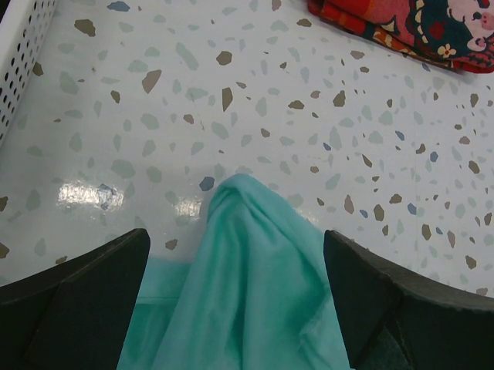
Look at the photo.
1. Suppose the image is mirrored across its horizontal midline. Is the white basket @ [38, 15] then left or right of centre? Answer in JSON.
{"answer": "left"}
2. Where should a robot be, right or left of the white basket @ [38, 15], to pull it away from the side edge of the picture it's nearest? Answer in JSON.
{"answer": "right"}
